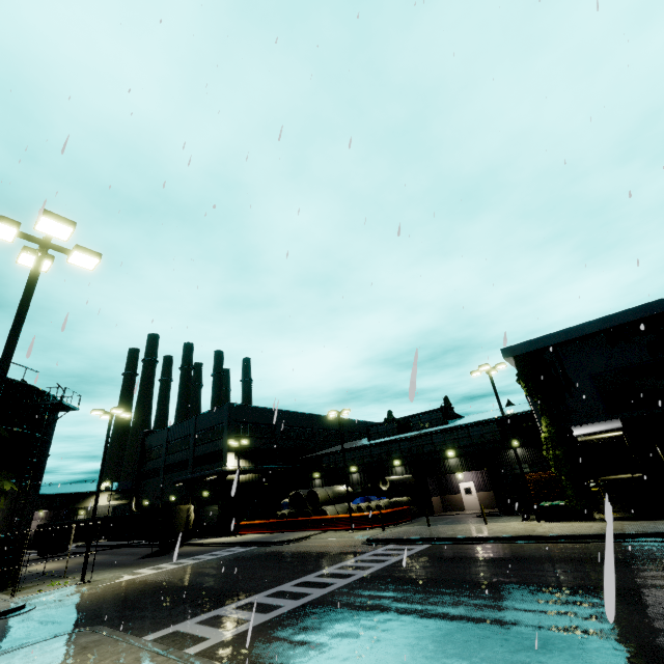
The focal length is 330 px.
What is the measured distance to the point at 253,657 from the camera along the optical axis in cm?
782

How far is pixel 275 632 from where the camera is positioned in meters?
9.12

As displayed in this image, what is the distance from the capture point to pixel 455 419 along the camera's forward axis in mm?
39312

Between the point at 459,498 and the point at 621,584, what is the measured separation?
85.5 feet

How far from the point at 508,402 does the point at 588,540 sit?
198ft

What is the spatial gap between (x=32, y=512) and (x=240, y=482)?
66.7 feet

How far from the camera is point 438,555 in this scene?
52.2 feet

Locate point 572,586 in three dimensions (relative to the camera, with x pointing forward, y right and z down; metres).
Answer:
(9.80, 7.09, 7.52)

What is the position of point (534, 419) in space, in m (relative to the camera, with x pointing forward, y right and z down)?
(29.36, 17.94, 7.75)

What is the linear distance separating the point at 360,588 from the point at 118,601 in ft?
36.4

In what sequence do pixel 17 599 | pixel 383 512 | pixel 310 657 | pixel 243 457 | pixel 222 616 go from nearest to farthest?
pixel 310 657 < pixel 222 616 < pixel 17 599 < pixel 383 512 < pixel 243 457

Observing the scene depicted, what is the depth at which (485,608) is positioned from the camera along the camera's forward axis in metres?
8.99

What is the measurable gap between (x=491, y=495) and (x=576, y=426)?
14.9 m

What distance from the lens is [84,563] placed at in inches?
772

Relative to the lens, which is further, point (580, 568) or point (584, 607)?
point (580, 568)

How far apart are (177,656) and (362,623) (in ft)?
15.1

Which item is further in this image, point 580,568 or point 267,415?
point 267,415

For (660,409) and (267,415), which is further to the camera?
(267,415)

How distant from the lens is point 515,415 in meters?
30.4

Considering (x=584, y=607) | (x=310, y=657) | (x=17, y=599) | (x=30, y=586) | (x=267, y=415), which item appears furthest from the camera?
(x=267, y=415)

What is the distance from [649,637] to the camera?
6582mm

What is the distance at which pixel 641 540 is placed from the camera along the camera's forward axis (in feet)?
45.4

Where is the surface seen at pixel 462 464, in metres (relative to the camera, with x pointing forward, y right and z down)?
(32.16, 12.61, 12.81)
